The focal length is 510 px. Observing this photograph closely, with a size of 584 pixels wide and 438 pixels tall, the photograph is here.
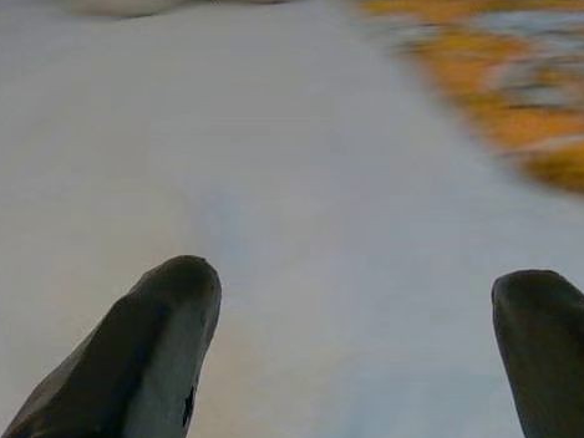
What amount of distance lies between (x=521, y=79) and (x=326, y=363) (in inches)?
18.13

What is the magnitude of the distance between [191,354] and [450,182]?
1.287ft

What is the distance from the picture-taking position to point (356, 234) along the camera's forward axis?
392 mm

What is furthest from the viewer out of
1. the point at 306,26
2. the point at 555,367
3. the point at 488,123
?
the point at 306,26

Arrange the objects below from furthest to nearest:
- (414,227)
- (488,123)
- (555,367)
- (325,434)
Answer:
(488,123)
(414,227)
(325,434)
(555,367)

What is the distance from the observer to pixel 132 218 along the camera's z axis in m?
0.423

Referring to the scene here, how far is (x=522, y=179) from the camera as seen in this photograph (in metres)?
0.437

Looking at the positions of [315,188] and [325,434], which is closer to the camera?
[325,434]

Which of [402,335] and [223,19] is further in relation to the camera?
[223,19]

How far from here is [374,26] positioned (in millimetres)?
824

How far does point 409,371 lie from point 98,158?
0.372 metres

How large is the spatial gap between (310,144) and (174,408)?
0.447 meters

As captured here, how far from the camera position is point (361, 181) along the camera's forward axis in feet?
1.489

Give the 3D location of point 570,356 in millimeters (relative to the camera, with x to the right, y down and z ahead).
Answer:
(40, 20, 70)

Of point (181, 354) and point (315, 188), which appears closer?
point (181, 354)

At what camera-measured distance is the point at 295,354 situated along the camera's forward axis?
29.9cm

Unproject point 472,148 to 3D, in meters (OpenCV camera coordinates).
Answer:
(0.174, -0.068, 0.486)

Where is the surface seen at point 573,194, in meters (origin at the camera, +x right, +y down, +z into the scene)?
(0.237, -0.020, 0.417)

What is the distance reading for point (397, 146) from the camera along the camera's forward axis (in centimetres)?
50.0

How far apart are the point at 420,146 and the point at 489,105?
0.373ft

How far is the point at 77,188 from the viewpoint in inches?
18.42

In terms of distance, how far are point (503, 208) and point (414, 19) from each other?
526 mm

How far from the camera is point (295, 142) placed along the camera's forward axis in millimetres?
517
